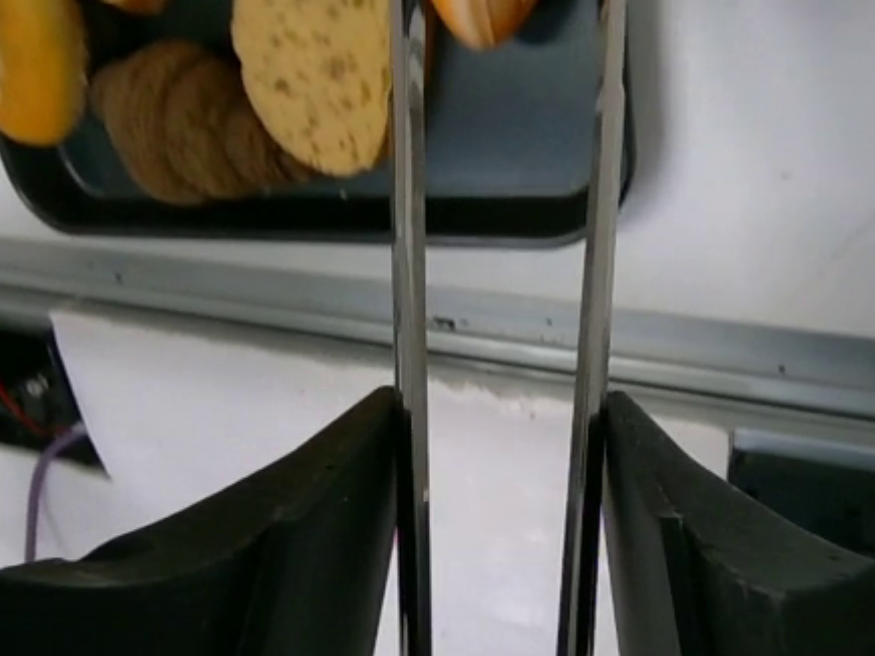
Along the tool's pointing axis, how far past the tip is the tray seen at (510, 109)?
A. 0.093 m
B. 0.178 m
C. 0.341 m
B
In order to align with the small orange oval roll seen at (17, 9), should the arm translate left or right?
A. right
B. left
B
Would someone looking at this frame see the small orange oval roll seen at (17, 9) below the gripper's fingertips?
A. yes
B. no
B
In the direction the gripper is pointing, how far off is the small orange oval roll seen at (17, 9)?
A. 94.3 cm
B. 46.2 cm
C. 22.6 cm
C
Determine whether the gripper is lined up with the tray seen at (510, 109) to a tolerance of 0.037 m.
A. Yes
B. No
B
